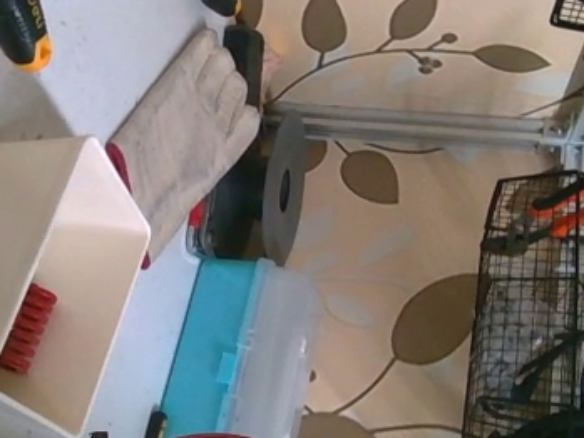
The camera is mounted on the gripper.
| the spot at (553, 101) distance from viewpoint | 83.8cm |
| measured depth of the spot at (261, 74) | 76.9cm |
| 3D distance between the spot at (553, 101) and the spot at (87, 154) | 66.1cm |
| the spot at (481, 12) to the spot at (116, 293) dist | 52.5cm |
